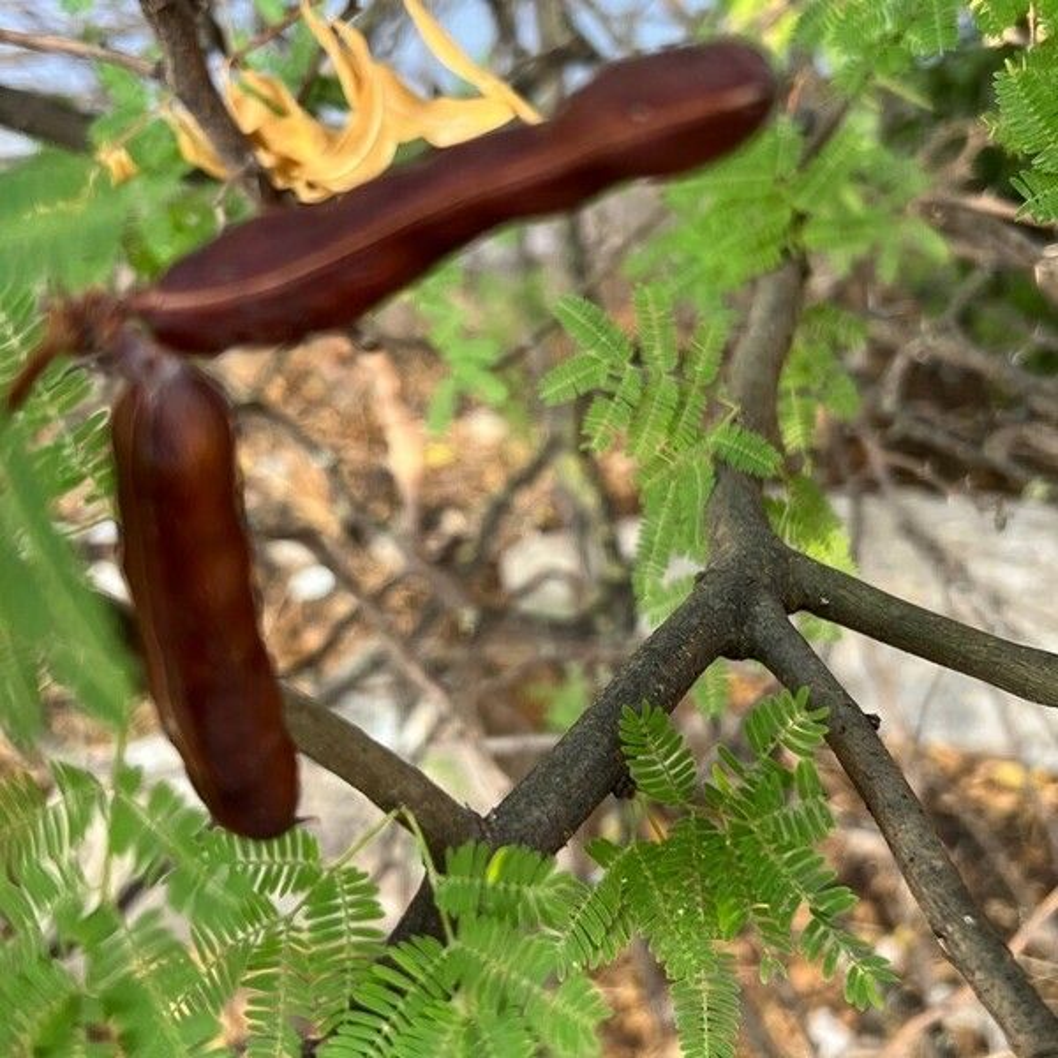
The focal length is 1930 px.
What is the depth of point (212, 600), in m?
0.223
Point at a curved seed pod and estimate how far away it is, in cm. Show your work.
Location: (459, 200)
Edge pixels: (152, 327), (766, 73)
Size in pixels = √((766 - 152)² + (327 - 73)²) = 664 px
True size ≈ 7.4 cm
Distance from the camera = focal length × true size / size in pixels = 1930 × 7.4 / 664 = 21.5 cm
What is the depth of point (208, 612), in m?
0.224
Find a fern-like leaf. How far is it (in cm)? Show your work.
Location: (341, 940)
Edge pixels: (328, 1032), (350, 868)
Size in pixels = √((350 - 328)² + (1032 - 868)²) = 165 px
True size ≈ 2.4 cm
Distance from the camera = focal length × true size / size in pixels = 1930 × 2.4 / 165 = 28.1 cm
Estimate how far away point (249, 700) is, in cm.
23.0
